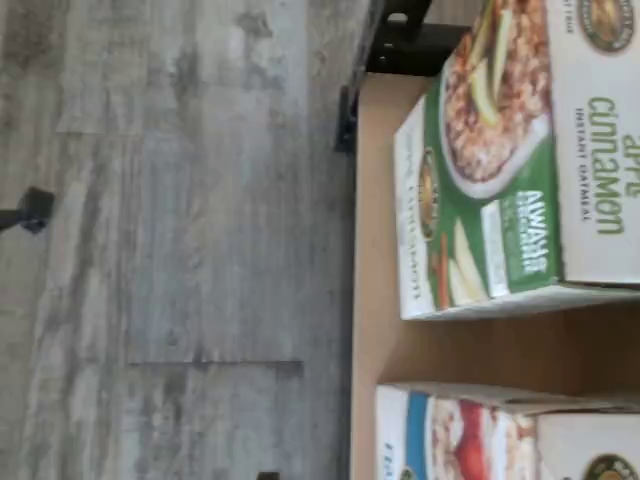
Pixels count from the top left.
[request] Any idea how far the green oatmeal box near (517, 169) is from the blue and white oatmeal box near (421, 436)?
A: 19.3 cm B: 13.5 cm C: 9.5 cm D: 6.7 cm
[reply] B
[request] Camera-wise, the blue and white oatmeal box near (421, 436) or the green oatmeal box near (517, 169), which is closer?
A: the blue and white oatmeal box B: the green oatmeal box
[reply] B
